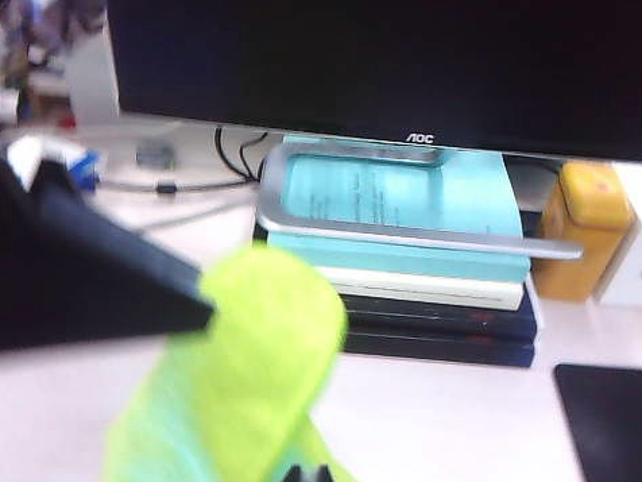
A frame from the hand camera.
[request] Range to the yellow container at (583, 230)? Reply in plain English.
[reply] 0.607 m from the camera.
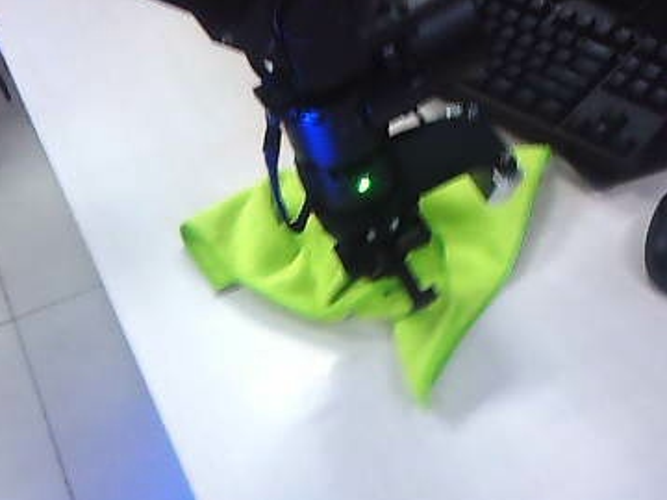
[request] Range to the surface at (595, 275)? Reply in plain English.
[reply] 0.604 m from the camera.
